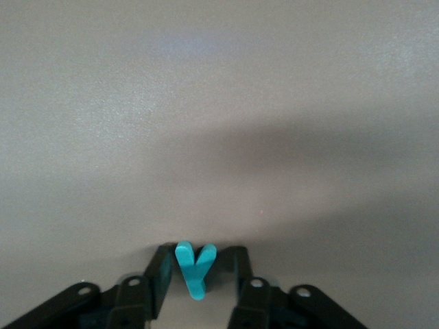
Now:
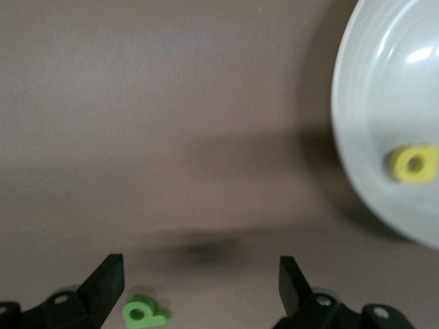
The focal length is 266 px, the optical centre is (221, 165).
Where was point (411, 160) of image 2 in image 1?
out of view
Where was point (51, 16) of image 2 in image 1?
[216, 121]
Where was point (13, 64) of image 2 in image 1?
[169, 176]
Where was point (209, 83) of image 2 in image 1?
[406, 182]
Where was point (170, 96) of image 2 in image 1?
[358, 200]
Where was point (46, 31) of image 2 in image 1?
[209, 137]
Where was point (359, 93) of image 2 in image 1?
out of view
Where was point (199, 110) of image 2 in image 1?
[392, 214]
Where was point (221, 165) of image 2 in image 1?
[418, 274]
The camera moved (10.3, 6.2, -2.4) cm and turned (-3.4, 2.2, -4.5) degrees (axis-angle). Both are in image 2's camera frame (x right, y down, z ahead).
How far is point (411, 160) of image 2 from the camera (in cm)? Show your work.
Match in image 1: out of view, so can't triangulate
Estimated depth ≈ 17.1 cm
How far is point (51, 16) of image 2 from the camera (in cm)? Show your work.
Match in image 1: (216, 121)
Lens distortion: small
Corrected for the turn = (216, 121) rotated by (3.4, -2.2, 4.5) degrees = (210, 104)
Parallax in x = 210 - 51 = 159 px
Pixels from centre = 210 - 221 = -11 px
Depth = (focal length × move right - pixels from centre × move ahead) / parallax = (266 × 10.3 - (-11) × (-2.4)) / 159 = (2739.8 - 26.4) / 159 = 2713.4 / 159 = 17.1 cm
